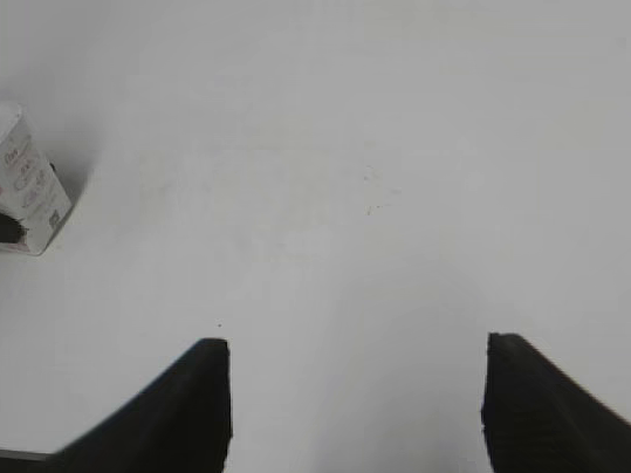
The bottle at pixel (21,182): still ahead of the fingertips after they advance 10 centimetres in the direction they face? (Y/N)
Y

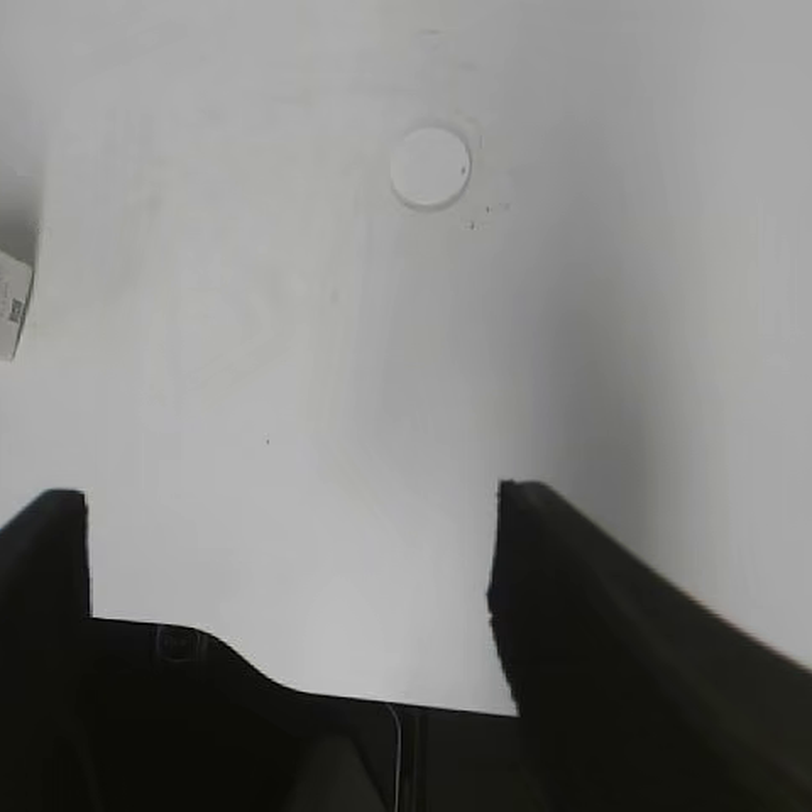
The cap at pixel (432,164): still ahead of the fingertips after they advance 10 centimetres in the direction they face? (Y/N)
Y

